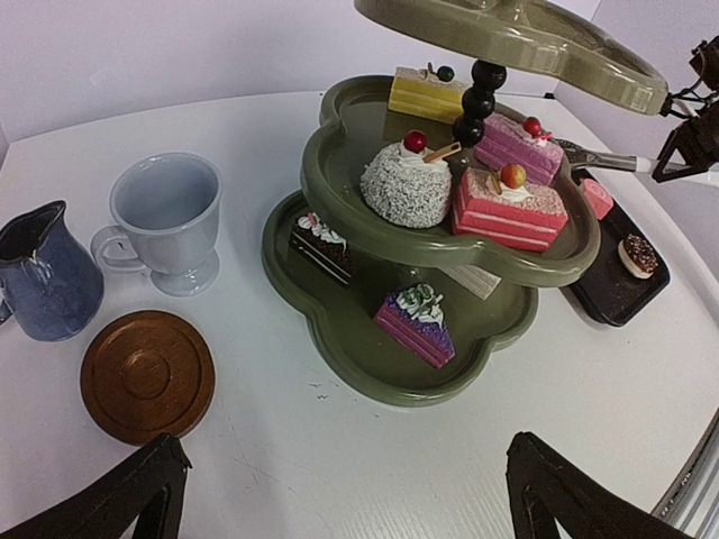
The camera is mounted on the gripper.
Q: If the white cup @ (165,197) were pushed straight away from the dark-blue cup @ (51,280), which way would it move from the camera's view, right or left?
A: right
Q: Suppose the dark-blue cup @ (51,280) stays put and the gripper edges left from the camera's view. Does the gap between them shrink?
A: yes
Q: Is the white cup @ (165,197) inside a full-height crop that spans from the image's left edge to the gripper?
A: yes
